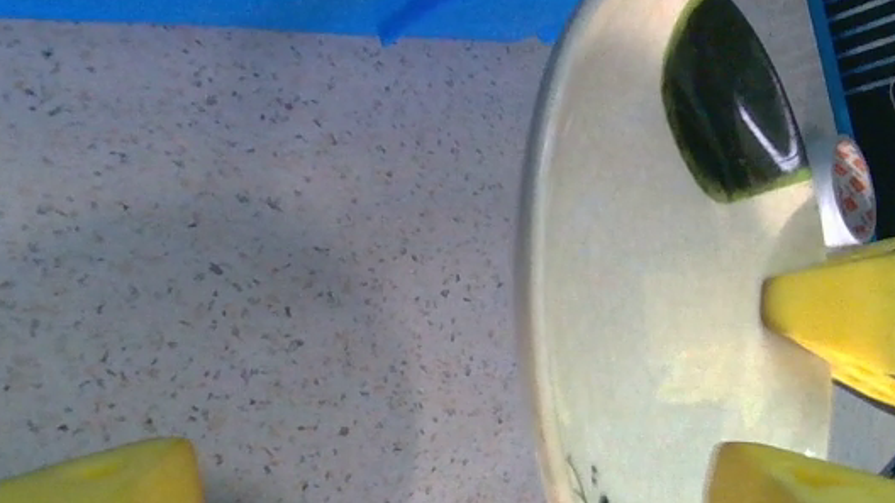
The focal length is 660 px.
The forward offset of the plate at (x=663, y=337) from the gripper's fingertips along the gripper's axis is 71 mm.
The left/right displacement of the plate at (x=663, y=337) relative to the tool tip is 54 mm right.
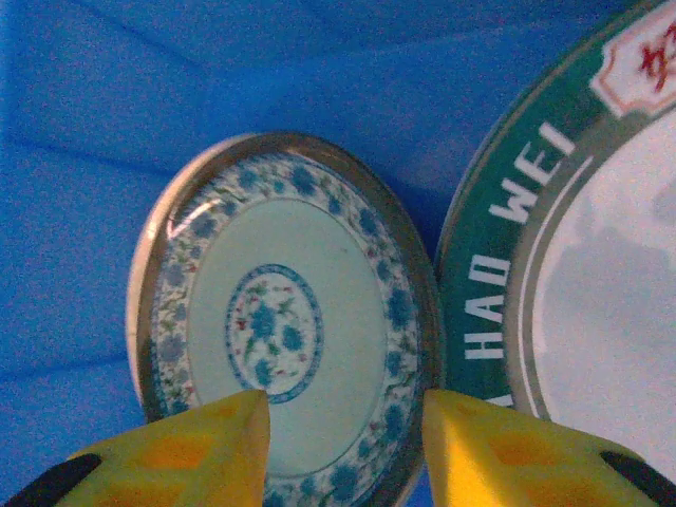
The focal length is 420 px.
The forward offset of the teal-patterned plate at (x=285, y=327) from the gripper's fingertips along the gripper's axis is 60 mm.
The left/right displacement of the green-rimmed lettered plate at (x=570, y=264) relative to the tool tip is 67 mm right.
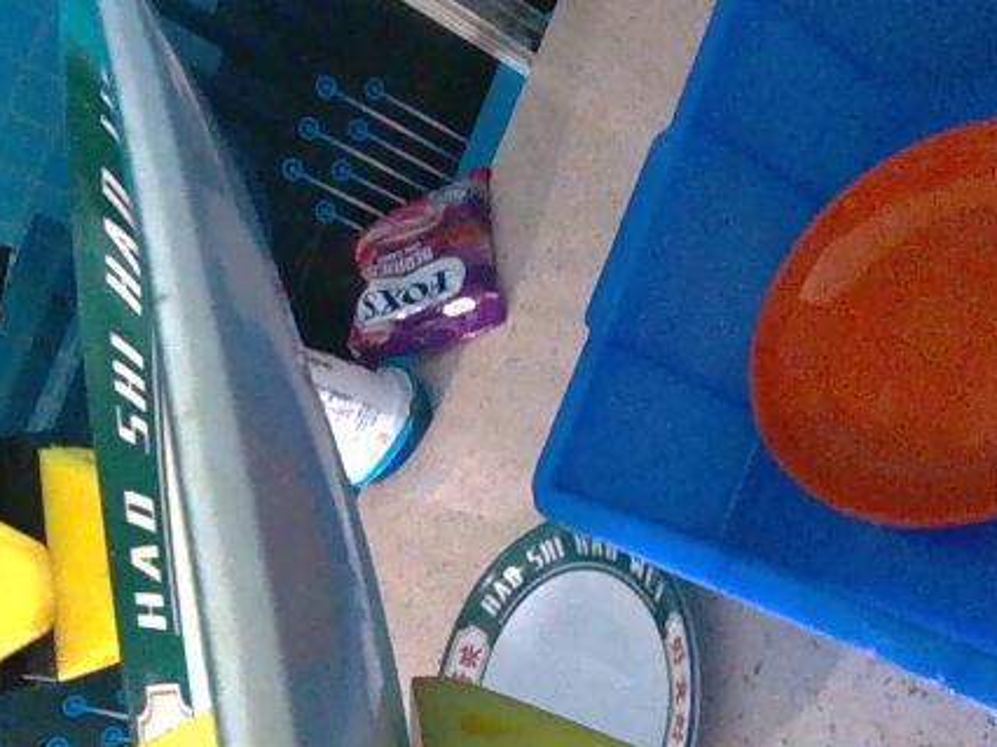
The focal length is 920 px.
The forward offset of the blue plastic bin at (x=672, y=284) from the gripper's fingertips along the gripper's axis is 280 mm.
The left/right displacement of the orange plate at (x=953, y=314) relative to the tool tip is 207 mm right.
